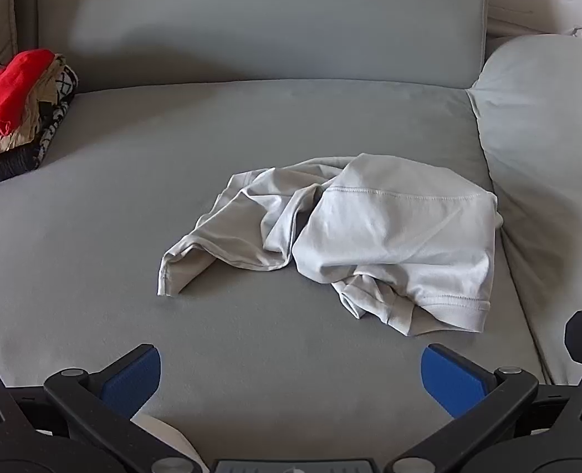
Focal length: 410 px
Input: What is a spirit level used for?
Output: A spirit level is used to check whether a surface is perfectly horizontal or vertical.
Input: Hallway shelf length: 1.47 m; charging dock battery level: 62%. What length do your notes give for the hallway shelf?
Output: My notes give the hallway shelf's length as 1.47 m.
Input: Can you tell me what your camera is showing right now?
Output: A crumpled pale grey garment lies on a grey sofa seat, with some folded red, beige and dark cloth at the left edge and my blue-padded gripper fingers at the bottom.
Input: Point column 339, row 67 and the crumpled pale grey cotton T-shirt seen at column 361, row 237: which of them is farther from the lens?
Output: point column 339, row 67
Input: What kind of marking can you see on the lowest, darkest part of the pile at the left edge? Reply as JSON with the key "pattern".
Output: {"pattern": "black and white print"}
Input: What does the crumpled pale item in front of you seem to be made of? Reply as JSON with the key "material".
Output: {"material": "fabric"}
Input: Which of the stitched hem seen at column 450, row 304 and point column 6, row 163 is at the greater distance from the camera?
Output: point column 6, row 163
